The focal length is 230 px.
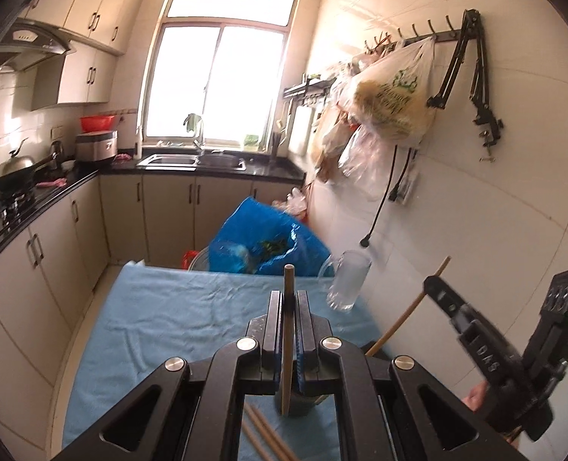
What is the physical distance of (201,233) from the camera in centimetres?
155.2

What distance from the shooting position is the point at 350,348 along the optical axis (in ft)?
0.236

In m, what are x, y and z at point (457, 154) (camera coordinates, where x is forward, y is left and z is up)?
(0.446, -0.434, 0.198)

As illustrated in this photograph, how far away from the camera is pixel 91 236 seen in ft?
3.818

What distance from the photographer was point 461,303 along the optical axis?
0.455 feet

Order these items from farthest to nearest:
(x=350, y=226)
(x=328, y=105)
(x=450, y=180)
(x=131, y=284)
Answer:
(x=328, y=105) → (x=350, y=226) → (x=131, y=284) → (x=450, y=180)

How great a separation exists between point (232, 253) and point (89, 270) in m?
1.162

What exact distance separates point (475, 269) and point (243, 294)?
58.5 cm

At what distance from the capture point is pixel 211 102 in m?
1.722

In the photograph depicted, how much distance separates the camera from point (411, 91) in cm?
44.8

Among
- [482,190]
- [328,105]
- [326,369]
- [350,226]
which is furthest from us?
[328,105]

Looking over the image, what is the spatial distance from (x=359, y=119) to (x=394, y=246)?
0.408 meters

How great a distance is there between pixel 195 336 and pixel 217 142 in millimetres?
1803

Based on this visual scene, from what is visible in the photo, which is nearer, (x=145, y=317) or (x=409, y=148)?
(x=145, y=317)

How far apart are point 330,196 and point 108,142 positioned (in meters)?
1.454

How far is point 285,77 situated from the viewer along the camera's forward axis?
166.4 centimetres

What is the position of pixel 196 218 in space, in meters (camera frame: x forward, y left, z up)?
(1.499, 0.589, 0.085)

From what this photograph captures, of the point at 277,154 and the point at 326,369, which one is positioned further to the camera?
the point at 277,154

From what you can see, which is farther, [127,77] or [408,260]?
[127,77]

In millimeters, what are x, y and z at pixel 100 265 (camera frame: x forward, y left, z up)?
(1312, 1352, -245)

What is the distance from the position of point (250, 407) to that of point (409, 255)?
0.575m

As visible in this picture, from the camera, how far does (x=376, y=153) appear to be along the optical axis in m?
0.705

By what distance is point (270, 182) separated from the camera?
1.509 metres
